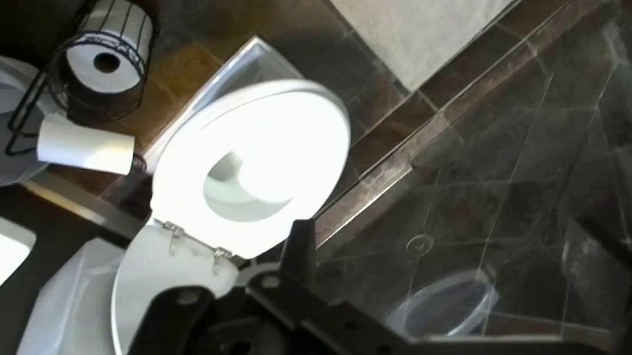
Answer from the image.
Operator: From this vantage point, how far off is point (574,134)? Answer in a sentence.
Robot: The distance from the camera to point (574,134) is 43.5 in.
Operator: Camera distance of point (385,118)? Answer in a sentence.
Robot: The estimated depth of point (385,118) from the camera is 49.2 in.
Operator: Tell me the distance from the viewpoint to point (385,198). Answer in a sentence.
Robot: Measured from the camera, point (385,198) is 50.0 in away.
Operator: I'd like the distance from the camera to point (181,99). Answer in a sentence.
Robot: In camera coordinates, point (181,99) has a depth of 45.5 in.
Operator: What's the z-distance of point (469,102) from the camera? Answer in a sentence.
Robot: Looking through the camera, point (469,102) is about 45.6 in away.
